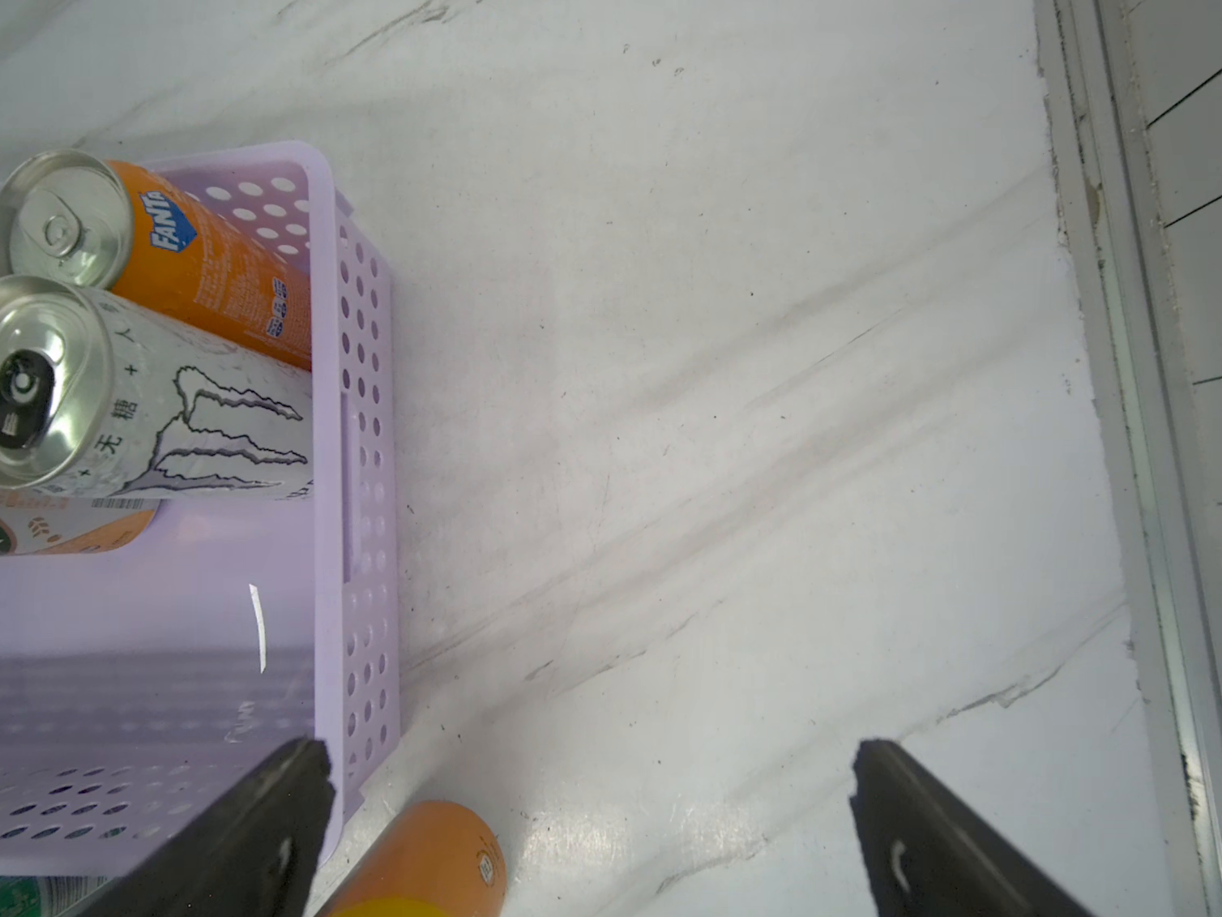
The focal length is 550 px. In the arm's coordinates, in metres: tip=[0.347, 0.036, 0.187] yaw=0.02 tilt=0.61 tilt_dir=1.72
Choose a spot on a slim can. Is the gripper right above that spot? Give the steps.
Slim can: pixel (85, 396)
Going straight down, the gripper lands at: (627, 624)
Gap right in the picture ≈ -0.139 m
Gap up in the picture ≈ 0.071 m
Picture right, in the arm's axes = (cos(yaw), sin(yaw)) = (cos(0.02), sin(0.02)) = (1.000, 0.020)
Picture up, in the arm's axes = (-sin(yaw), cos(yaw)) = (-0.020, 1.000)
Move = gap right × picture right + gap up × picture up = -0.139 × (1.000, 0.020) + 0.071 × (-0.020, 1.000) = (-0.140, 0.068) m
Target = tip + move = (0.347, 0.036) + (-0.140, 0.068) = (0.207, 0.104) m
Length of the move = √((-0.140)² + 0.068²) = 0.156 m
Lined up (within 0.02 m)? 0.156 ≥ 0.02, so no
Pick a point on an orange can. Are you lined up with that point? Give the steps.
Orange can: pixel (420, 893)
Going straight down, the gripper lands at: (627, 624)
Gap right in the picture ≈ -0.074 m
Gap up in the picture ≈ -0.083 m
Picture right, in the arm's axes = (cos(yaw), sin(yaw)) = (cos(0.02), sin(0.02)) = (1.000, 0.020)
Picture up, in the arm's axes = (-sin(yaw), cos(yaw)) = (-0.020, 1.000)
Move = gap right × picture right + gap up × picture up = -0.074 × (1.000, 0.020) + (-0.083) × (-0.020, 1.000) = (-0.072, -0.084) m
Target = tip + move = (0.347, 0.036) + (-0.072, -0.084) = (0.275, -0.048) m
Length of the move = √((-0.072)² + (-0.084)²) = 0.111 m
Lined up (within 0.02 m)? 0.111 ≥ 0.02, so no
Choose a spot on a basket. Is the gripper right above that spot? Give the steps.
Basket: pixel (57, 696)
Going straight down, the gripper lands at: (627, 624)
Gap right in the picture ≈ -0.306 m
Gap up in the picture ≈ -0.044 m
Picture right, in the arm's axes = (cos(yaw), sin(yaw)) = (cos(0.02), sin(0.02)) = (1.000, 0.020)
Picture up, in the arm's axes = (-sin(yaw), cos(yaw)) = (-0.020, 1.000)
Move = gap right × picture right + gap up × picture up = -0.306 × (1.000, 0.020) + (-0.044) × (-0.020, 1.000) = (-0.305, -0.050) m
Target = tip + move = (0.347, 0.036) + (-0.305, -0.050) = (0.042, -0.014) m
Length of the move = √((-0.305)² + (-0.050)²) = 0.309 m
Lined up (within 0.02 m)? 0.309 ≥ 0.02, so no
